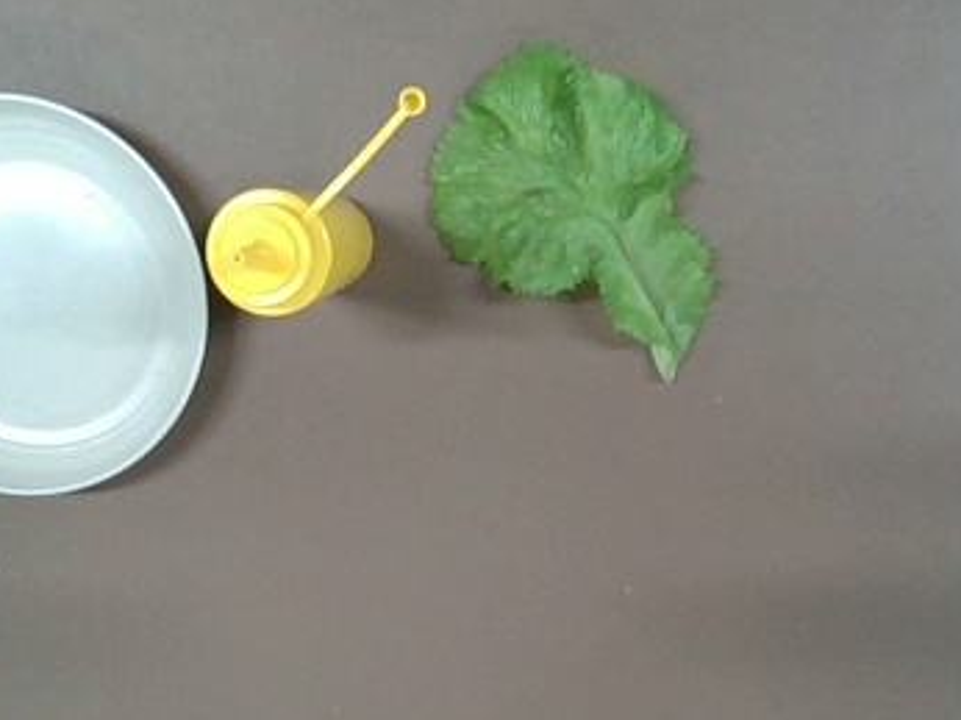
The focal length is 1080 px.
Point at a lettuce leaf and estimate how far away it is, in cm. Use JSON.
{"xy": [562, 159], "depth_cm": 51.2}
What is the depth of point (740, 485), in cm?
55.0
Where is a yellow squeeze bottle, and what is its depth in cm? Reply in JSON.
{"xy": [284, 251], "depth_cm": 39.0}
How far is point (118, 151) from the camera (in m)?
0.513
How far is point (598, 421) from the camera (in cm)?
54.9
